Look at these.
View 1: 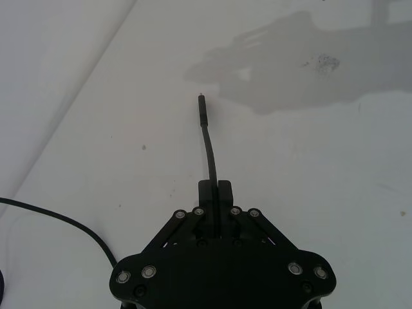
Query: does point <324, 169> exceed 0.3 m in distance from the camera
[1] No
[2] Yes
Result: 1
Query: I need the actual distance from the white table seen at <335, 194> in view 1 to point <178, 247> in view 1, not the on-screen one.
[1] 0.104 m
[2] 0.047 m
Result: 1
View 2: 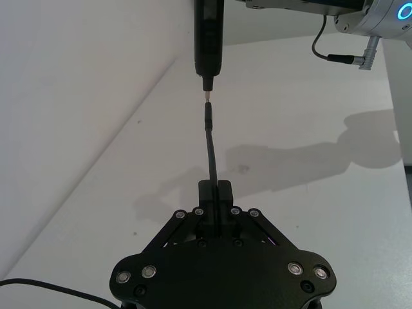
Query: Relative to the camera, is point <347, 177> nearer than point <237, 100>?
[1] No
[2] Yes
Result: 2
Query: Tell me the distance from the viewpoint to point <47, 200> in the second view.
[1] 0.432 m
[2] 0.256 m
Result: 1
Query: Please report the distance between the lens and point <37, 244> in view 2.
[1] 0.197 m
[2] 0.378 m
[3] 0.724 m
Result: 2
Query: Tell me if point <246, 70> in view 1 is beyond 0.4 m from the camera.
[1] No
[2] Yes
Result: 1
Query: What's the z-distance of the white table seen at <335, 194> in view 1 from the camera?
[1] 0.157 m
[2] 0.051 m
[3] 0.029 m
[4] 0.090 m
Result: 1
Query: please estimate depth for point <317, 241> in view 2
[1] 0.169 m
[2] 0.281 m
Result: 2
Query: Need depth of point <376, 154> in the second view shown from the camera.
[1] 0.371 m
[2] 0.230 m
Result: 1
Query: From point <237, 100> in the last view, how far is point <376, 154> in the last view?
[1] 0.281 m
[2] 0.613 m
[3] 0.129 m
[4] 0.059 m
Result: 1
